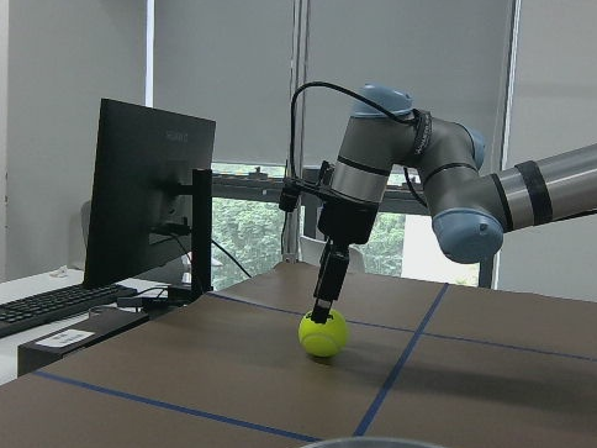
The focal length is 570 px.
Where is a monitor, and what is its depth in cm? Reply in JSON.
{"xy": [154, 152], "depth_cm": 110.1}
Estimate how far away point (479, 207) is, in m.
0.684
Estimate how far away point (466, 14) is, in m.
2.405
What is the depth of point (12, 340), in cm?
106.5
